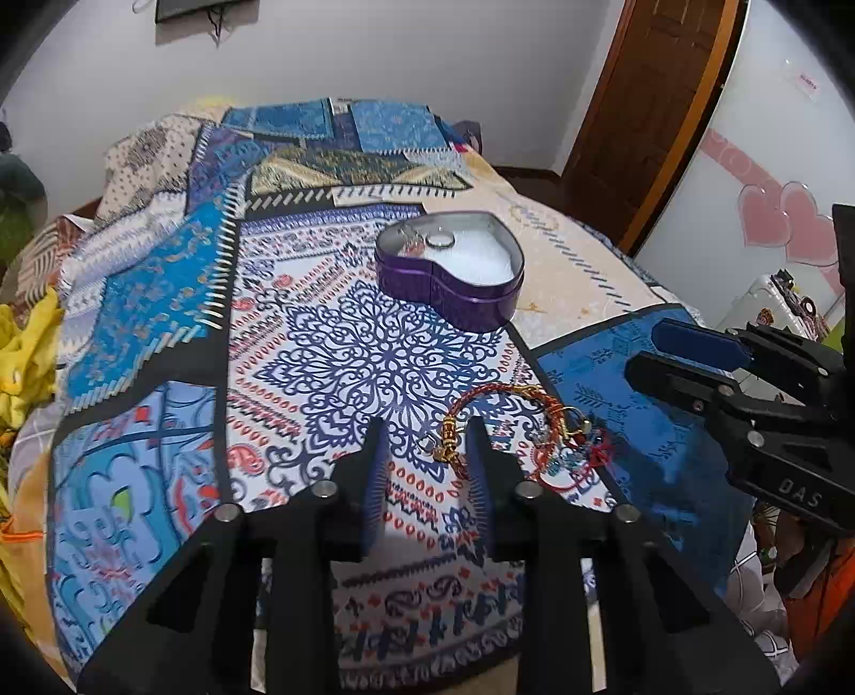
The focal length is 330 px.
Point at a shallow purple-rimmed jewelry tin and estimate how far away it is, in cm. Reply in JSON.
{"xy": [470, 307], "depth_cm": 18.9}
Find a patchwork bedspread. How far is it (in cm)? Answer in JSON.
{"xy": [233, 346], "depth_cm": 15.4}
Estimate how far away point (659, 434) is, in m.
0.155
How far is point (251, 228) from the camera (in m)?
0.236
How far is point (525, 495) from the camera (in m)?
0.075
